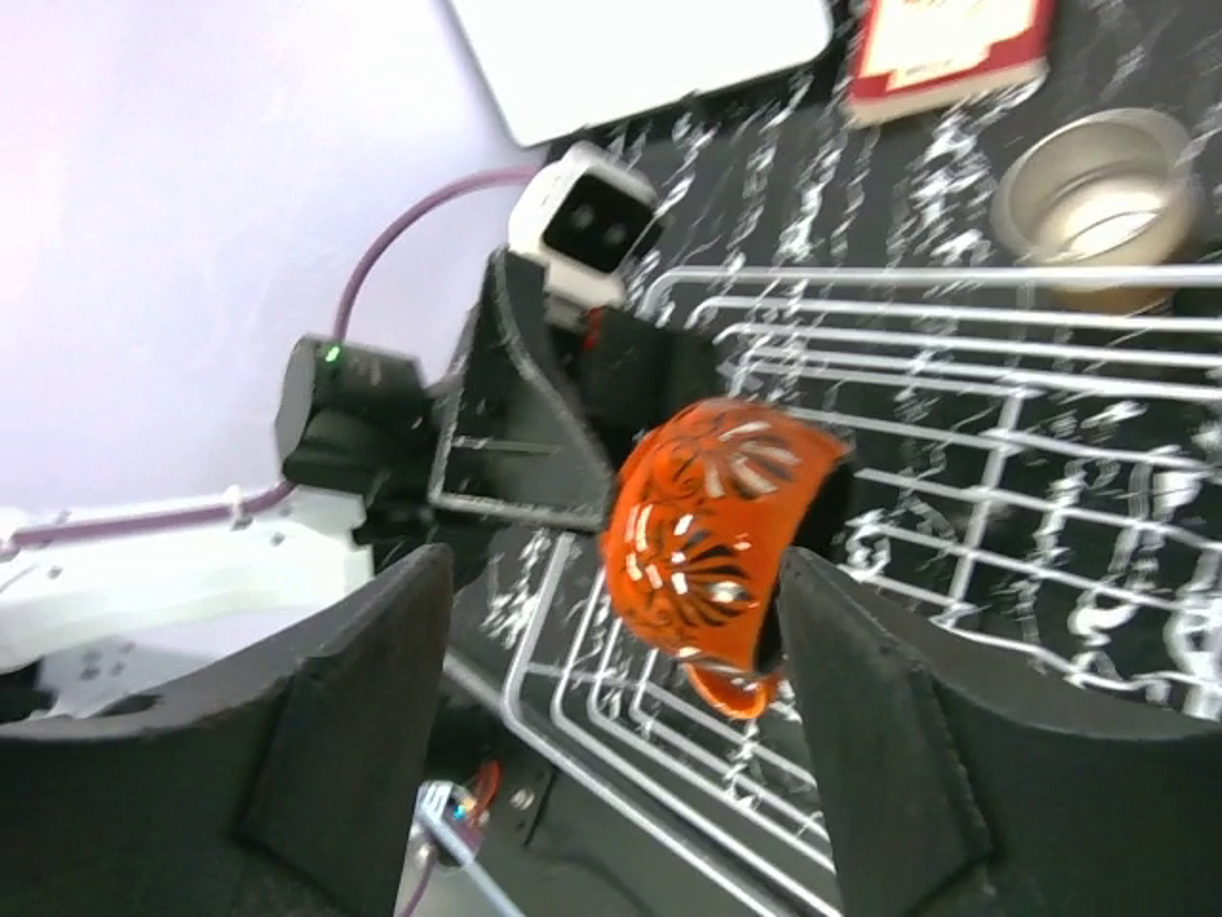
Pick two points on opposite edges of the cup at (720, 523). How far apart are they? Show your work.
Real size ≈ 7.7 cm
Opposite edges: (669, 655), (766, 405)
Size in the image = √((766 - 669)² + (655 - 405)²) = 268 px
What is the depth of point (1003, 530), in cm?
41.2
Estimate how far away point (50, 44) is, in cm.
59.7
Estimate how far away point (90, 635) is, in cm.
35.2
